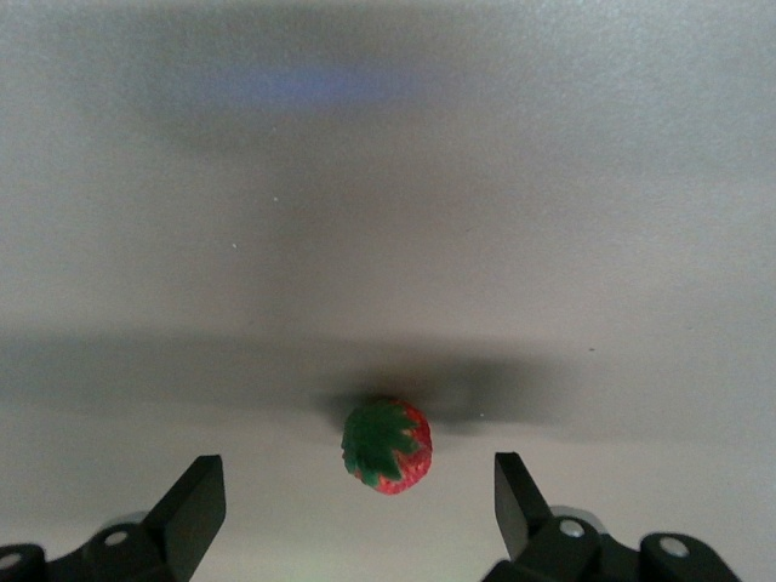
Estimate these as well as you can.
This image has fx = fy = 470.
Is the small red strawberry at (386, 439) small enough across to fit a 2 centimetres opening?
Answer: no
